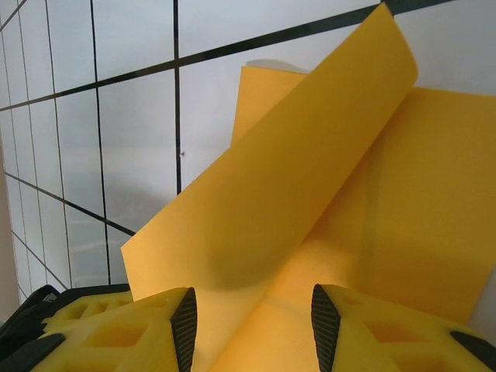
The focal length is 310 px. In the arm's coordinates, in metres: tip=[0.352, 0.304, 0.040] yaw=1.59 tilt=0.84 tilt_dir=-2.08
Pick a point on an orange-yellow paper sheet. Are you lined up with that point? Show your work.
Orange-yellow paper sheet: at (225, 236)
Spot straight below the gripper: (302, 279)
Offset right in the picture ≈ -0.010 m
Offset up in the picture ≈ 0.019 m
Picture right, in the arm's axes = (cos(yaw), sin(yaw)) = (cos(1.59), sin(1.59)) = (-0.019, 1.000)
Picture up, in the arm's axes = (-sin(yaw), cos(yaw)) = (-1.000, -0.019)
Move = offset right × picture right + offset up × picture up = -0.010 × (-0.019, 1.000) + 0.019 × (-1.000, -0.019) = (-0.019, -0.010) m
New position = tip + move = (0.352, 0.304) + (-0.019, -0.010) = (0.333, 0.294) m
Distance to move = √((-0.019)² + (-0.010)²) = 0.021 m
Lined up (within 0.02 m)? 0.021 ≥ 0.02, so no
